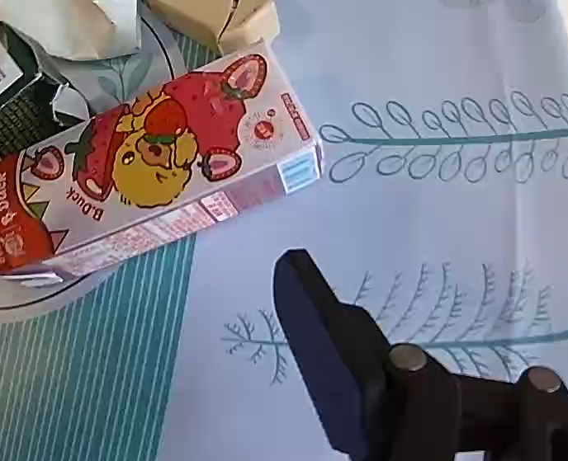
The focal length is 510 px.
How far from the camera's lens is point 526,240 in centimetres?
19.9

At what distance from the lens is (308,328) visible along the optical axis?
106mm

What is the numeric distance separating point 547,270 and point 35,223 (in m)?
0.210

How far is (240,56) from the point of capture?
0.616ft

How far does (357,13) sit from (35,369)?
0.227m

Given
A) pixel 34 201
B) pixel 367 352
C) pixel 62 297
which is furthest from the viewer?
pixel 62 297

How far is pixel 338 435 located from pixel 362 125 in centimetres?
15.3

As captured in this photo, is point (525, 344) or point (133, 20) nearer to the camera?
point (525, 344)

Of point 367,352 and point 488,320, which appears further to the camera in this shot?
point 488,320

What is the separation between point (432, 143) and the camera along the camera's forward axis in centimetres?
21.3

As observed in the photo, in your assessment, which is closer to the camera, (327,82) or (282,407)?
(282,407)

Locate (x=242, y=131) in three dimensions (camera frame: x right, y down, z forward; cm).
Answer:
(-1.5, -3.6, 18.1)

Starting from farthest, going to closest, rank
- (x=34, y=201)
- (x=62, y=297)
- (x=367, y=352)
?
1. (x=62, y=297)
2. (x=34, y=201)
3. (x=367, y=352)

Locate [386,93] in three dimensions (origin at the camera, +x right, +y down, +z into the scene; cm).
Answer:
(4.8, -5.8, 22.0)

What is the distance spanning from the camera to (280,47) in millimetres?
233

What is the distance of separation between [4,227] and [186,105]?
0.291 feet

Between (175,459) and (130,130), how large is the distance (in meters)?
0.136

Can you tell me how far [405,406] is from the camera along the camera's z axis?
0.263 ft

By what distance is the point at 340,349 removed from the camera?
0.093 m

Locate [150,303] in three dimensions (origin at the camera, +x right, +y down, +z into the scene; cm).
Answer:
(-5.5, 3.2, 21.0)

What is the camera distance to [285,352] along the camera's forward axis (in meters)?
0.200

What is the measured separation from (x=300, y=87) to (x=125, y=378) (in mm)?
149

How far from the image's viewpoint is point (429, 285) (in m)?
0.200
